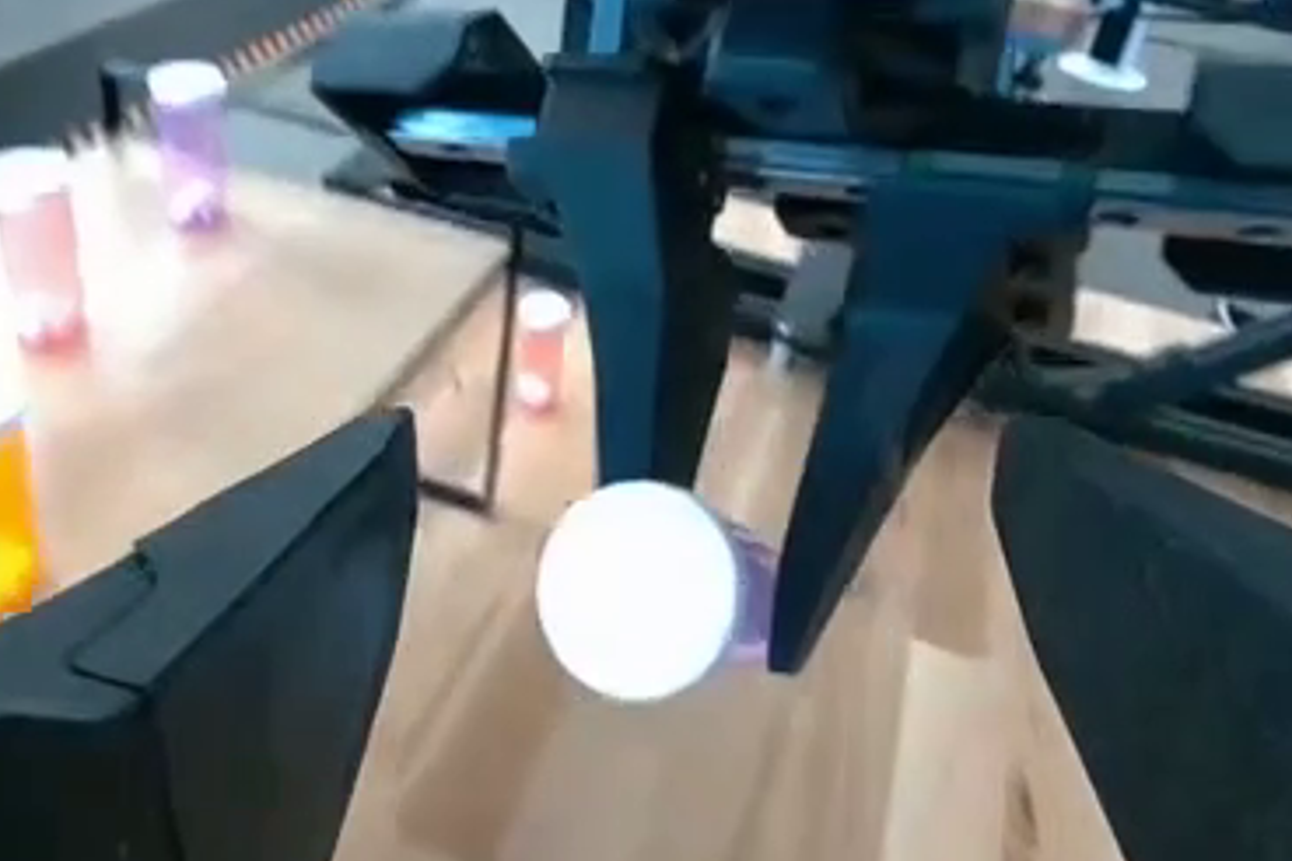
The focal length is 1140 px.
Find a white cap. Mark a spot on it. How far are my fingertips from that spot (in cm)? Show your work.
Where the fingertips would meet: pixel (732, 470), depth ≈ 11.0 cm
White cap: pixel (638, 582), depth ≈ 15.1 cm
Ahead = object depth − fingertip depth = 15.1 − 11.0 = 4.1 cm
Right of the fingertips ≈ -0.8 cm
Down from the fingertips ≈ 2.2 cm
Total distance = √(ahead² + right² + down²) = √(4.1² + (-0.8)² + 2.2²) = 4.7 cm
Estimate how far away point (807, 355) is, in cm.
69.4
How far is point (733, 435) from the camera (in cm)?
62.6
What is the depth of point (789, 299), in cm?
71.5
